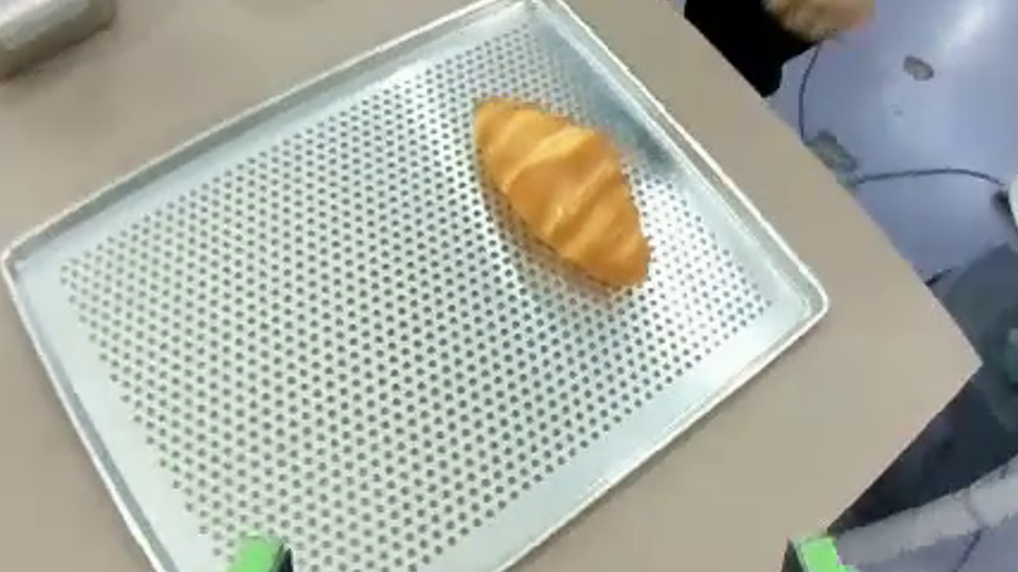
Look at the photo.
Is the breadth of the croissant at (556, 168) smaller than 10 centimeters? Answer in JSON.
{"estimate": true}

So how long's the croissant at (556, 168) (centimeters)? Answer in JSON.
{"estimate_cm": 13.8}

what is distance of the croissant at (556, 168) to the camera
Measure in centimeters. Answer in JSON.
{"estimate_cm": 47.4}

